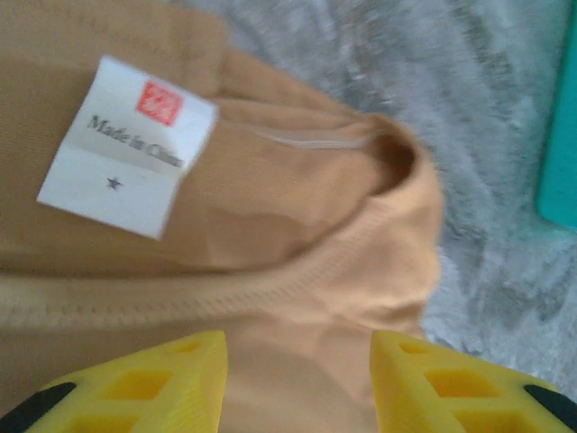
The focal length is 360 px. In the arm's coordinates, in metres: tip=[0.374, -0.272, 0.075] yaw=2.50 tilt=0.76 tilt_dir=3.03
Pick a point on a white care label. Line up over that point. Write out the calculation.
White care label: pixel (113, 185)
Where the gripper would land: (238, 316)
Offset right in the image: about -0.035 m
Offset up in the image: about 0.044 m
Image right, in the arm's axes = (cos(yaw), sin(yaw)) = (cos(2.50), sin(2.50)) = (-0.801, 0.598)
Image up, in the arm's axes = (-sin(yaw), cos(yaw)) = (-0.598, -0.801)
Move = offset right * image right + offset up * image up = -0.035 * (-0.801, 0.598) + 0.044 * (-0.598, -0.801) = (0.002, -0.056) m
Target = tip + move = (0.374, -0.272) + (0.002, -0.056) = (0.376, -0.328) m
Length of the move = sqrt(0.002^2 + (-0.056)^2) = 0.056 m
Lined up before the move (within 0.02 m)? 0.056 >= 0.02, so no
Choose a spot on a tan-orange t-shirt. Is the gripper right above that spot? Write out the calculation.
Tan-orange t-shirt: pixel (295, 248)
Where the gripper would land: (238, 316)
Offset right in the image: about 0.022 m
Offset up in the image: about 0.021 m
Image right, in the arm's axes = (cos(yaw), sin(yaw)) = (cos(2.50), sin(2.50)) = (-0.801, 0.598)
Image up, in the arm's axes = (-sin(yaw), cos(yaw)) = (-0.598, -0.801)
Move = offset right * image right + offset up * image up = 0.022 * (-0.801, 0.598) + 0.021 * (-0.598, -0.801) = (-0.030, -0.004) m
Target = tip + move = (0.374, -0.272) + (-0.030, -0.004) = (0.344, -0.276) m
Length of the move = sqrt((-0.030)^2 + (-0.004)^2) = 0.030 m
Lined up (within 0.02 m)? 0.030 >= 0.02, so no
